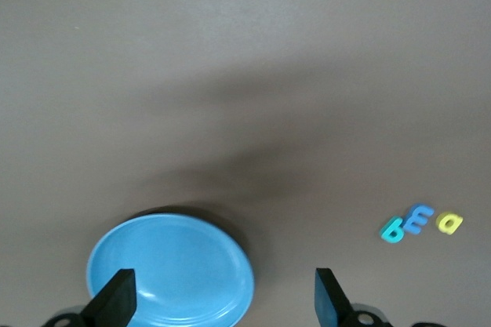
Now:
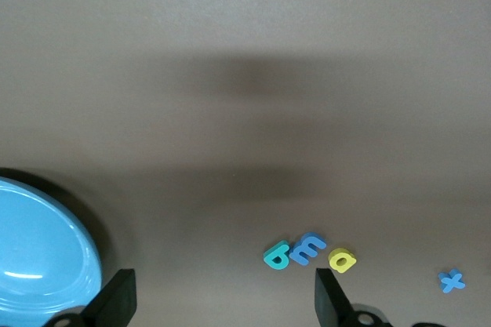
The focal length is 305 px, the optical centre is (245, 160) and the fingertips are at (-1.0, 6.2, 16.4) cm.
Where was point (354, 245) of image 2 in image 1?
[457, 206]
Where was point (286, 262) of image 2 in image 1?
[401, 234]
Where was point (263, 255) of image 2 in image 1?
[380, 232]
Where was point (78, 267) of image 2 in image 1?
[229, 279]
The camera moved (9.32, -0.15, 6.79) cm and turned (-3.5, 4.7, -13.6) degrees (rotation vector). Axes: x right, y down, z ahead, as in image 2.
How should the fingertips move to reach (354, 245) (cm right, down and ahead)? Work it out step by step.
Match in image 1: (457, 206)
Lens distortion: small
Without the rotation = (457, 206) rotated by (3.5, -4.7, 13.6) degrees = (407, 228)
Disparity in x = 407 − 354 = 53 px
Pixels from centre = 407 − 245 = 162 px
Depth = (focal length × move right − pixels from centre × move ahead) ÷ disparity = (305 × 9.32 − 162 × 6.79) ÷ 53 = (2842.6 − 1099.98) ÷ 53 = 1742.62 ÷ 53 = 32.9 cm
Right of the camera = (x − centre x) × depth ÷ focal length = (354 − 245) × 32.9 ÷ 305 = 11.8 cm
Down from the camera = (y − centre y) × depth ÷ focal length = (245 − 160) × 32.9 ÷ 305 = 9.2 cm
From the fingertips = (right, down, depth) − fingertips = (11.8, 9.2, 32.9) − (-1.0, 6.2, 16.4) = (12.8, 3.0, 16.5) cm
Would the fingertips close on that exact spot? no
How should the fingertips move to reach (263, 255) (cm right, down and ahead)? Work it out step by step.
Match in image 1: (380, 232)
Lens distortion: small
Without the rotation = (380, 232) rotated by (3.5, -4.7, 13.6) degrees = (332, 236)
Disparity in x = 332 − 263 = 69 px
Pixels from centre = 332 − 245 = 87 px
Depth = (focal length × move right − pixels from centre × move ahead) ÷ disparity = (305 × 9.32 − 87 × 6.79) ÷ 69 = (2842.6 − 590.73) ÷ 69 = 2251.87 ÷ 69 = 32.6 cm
Right of the camera = (x − centre x) × depth ÷ focal length = (263 − 245) × 32.6 ÷ 305 = 1.9 cm
Down from the camera = (y − centre y) × depth ÷ focal length = (255 − 160) × 32.6 ÷ 305 = 10.2 cm
From the fingertips = (right, down, depth) − fingertips = (1.9, 10.2, 32.6) − (-1.0, 6.2, 16.4) = (2.9, 4.0, 16.2) cm
Would the fingertips close on that exact spot? no
